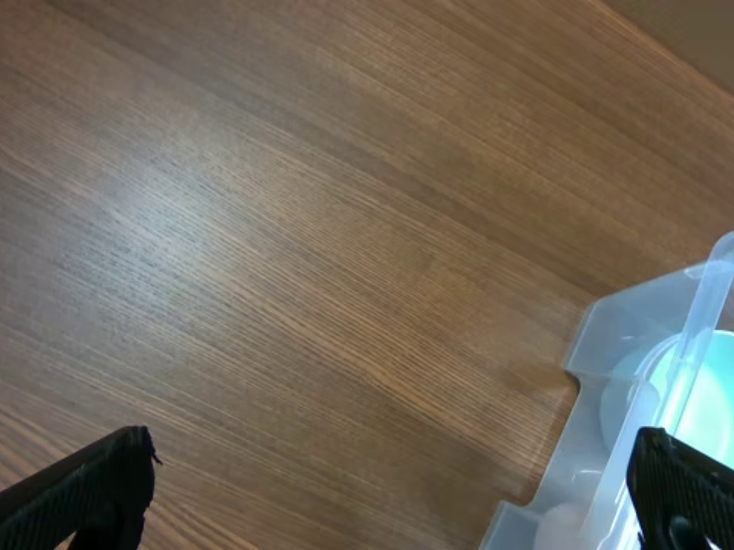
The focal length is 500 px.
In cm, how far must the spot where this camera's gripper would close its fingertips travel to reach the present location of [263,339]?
24.5

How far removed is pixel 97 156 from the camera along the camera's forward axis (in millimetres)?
332

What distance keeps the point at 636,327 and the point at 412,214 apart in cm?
17.3

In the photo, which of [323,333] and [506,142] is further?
[506,142]

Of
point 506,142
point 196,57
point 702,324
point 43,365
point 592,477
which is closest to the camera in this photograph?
point 702,324

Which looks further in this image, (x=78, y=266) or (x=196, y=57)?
(x=196, y=57)

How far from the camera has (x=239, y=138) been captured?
34.9cm

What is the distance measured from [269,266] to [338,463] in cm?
13.7

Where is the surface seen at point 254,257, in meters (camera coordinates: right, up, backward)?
(-0.075, 0.012, -0.337)

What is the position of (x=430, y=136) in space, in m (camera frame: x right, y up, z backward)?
(0.048, 0.104, -0.371)

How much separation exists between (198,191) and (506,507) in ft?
0.984

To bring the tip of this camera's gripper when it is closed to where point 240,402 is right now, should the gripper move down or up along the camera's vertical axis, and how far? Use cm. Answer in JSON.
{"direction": "down", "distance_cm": 4.7}

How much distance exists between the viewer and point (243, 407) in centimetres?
32.0

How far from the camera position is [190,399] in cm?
31.7

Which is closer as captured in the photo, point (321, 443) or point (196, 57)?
point (321, 443)

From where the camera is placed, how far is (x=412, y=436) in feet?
1.092

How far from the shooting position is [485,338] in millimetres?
352

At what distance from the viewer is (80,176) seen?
1.078 feet

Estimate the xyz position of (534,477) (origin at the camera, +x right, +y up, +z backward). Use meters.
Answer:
(0.118, -0.142, -0.341)

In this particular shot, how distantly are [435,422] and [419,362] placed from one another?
4.2 centimetres

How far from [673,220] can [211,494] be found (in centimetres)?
39.9

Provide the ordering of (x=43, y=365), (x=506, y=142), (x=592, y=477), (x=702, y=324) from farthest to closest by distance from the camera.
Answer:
(x=506, y=142), (x=592, y=477), (x=43, y=365), (x=702, y=324)

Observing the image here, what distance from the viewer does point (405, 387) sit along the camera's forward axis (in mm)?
338

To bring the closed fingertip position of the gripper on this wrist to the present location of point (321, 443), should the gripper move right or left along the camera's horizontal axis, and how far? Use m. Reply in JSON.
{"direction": "left", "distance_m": 0.033}

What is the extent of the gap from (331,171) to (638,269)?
9.87 inches

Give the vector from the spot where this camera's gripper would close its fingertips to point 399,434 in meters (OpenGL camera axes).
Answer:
(0.018, -0.073, -0.237)

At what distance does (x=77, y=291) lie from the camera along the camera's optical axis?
31.7 cm
